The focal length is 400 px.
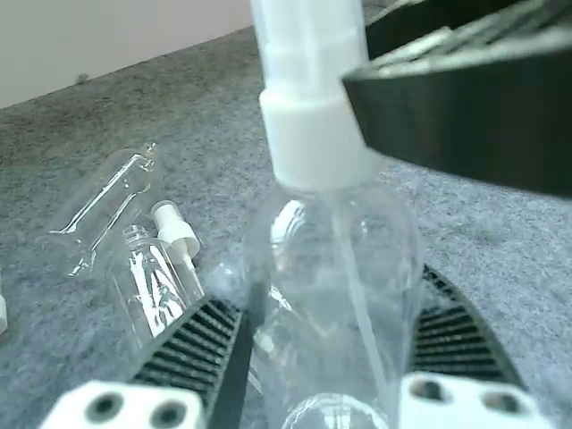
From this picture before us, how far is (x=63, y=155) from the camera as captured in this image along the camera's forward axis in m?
0.337

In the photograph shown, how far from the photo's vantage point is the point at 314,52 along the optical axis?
0.066 meters

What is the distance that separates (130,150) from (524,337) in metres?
0.312

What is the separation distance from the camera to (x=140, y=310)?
230 millimetres

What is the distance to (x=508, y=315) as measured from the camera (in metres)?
0.229

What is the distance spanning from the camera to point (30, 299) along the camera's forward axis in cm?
23.5

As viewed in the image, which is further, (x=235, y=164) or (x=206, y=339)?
(x=235, y=164)

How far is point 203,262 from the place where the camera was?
0.256 meters

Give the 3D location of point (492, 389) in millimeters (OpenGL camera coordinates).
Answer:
(37, -32, -74)

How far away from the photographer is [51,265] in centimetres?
25.3

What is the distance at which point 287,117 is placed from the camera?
7.0 cm

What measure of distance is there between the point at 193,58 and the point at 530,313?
0.421 m

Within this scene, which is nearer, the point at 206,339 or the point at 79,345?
the point at 206,339

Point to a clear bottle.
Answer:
(331, 267)

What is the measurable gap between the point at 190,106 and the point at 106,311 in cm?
23.0

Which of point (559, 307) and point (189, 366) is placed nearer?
point (189, 366)

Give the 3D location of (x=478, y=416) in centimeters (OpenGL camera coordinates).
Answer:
(3.2, -3.4, -6.8)

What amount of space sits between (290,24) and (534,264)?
0.253m
